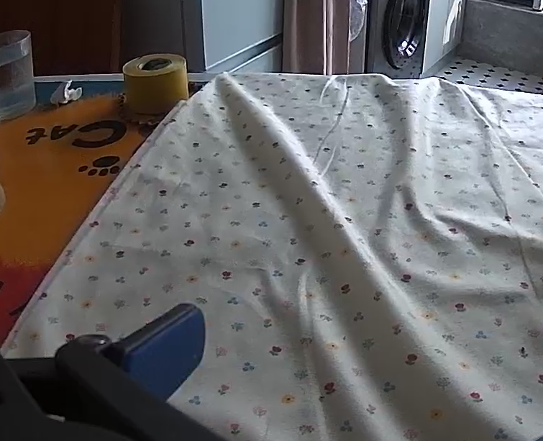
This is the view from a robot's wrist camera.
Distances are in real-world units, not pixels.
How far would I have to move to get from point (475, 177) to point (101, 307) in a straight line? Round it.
The 3D distance between point (475, 177) and point (101, 307) comes to 14 in.
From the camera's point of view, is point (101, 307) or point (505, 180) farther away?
Depth comparison of point (505, 180) and point (101, 307): the farther is point (505, 180).
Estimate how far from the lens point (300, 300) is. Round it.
The range from the camera to point (300, 300) is 14 in.
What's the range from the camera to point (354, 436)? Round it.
From where the picture was taken, point (354, 436) is about 11 in away.
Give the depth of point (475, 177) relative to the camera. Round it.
Point (475, 177) appears at a camera distance of 19 in.
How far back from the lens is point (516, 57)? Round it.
The distance between the camera and point (516, 57) comes out to 104 in.
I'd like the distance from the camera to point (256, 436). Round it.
The estimated depth of point (256, 436) from the camera is 11 in.
